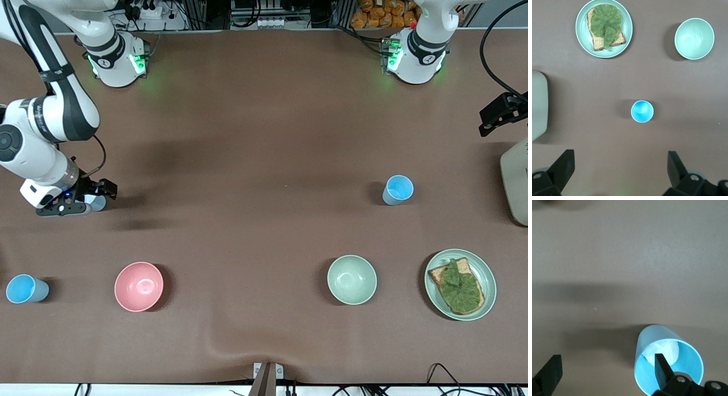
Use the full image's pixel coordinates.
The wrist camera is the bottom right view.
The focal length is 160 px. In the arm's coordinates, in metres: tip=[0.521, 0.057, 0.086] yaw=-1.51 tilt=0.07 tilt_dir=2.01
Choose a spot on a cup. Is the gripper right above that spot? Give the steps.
Cup: pixel (651, 343)
Spot straight below the gripper: (615, 328)
Offset right in the image ≈ 0.045 m
Offset up in the image ≈ 0.008 m, after correcting for the viewing angle (in raw pixels, the point is below the landing spot)
Image right, in the arm's axes = (cos(yaw), sin(yaw)) = (cos(-1.51), sin(-1.51)) = (0.061, -0.998)
Image up, in the arm's axes = (-sin(yaw), cos(yaw)) = (0.998, 0.061)
Move = offset right * image right + offset up * image up = 0.045 * (0.061, -0.998) + 0.008 * (0.998, 0.061) = (0.011, -0.044) m
Goal = tip + move = (0.521, 0.057) + (0.011, -0.044) = (0.532, 0.013) m
Distance to move = sqrt(0.011^2 + (-0.044)^2) = 0.045 m
Lined up (within 0.02 m)? 0.045 >= 0.02, so no
